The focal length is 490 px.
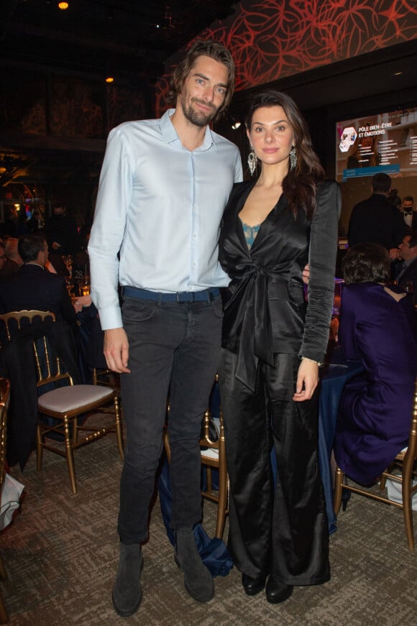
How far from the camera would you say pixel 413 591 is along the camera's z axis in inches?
70.0

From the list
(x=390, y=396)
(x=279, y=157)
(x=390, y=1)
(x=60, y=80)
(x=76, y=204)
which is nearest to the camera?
(x=279, y=157)

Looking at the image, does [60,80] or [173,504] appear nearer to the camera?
[173,504]

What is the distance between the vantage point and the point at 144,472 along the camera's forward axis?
1.67 meters

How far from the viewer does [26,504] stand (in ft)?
8.13

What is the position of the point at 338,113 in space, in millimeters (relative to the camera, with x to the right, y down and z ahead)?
(1761, -2712, 6711)

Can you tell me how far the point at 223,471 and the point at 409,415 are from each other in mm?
802

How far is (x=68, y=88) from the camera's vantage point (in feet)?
24.3

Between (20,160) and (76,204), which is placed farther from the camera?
(76,204)

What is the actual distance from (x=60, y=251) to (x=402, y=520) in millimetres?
5544

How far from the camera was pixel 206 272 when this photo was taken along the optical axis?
5.61 feet

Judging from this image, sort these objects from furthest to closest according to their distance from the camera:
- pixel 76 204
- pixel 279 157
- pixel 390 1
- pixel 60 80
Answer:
pixel 76 204 > pixel 60 80 > pixel 390 1 > pixel 279 157

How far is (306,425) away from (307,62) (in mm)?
4726

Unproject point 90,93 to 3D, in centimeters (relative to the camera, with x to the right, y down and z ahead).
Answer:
(-179, -334, 753)

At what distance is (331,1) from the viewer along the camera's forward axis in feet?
16.0

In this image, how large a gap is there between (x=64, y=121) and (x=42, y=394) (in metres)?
5.69

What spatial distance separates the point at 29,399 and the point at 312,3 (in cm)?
480

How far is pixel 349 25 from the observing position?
15.7 ft

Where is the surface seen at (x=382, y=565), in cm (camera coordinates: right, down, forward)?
(68, 99, 194)

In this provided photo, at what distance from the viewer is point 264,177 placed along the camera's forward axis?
5.66 feet

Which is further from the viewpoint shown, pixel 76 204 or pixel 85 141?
pixel 76 204

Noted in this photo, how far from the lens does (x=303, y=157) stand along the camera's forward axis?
163 cm

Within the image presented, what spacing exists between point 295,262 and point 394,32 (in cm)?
397
